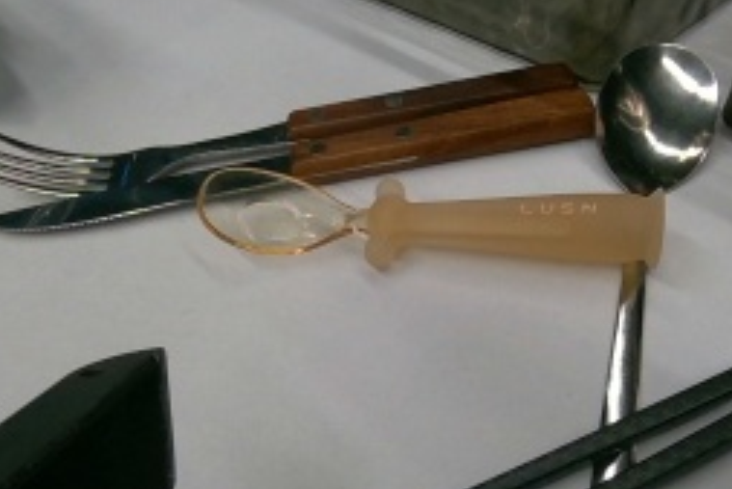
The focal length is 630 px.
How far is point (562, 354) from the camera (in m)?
0.154
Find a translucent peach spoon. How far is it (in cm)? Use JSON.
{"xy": [513, 227], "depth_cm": 16.5}
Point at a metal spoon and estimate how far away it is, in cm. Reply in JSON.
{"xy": [658, 99], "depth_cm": 18.5}
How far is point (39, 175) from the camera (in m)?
0.225
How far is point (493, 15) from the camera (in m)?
0.228
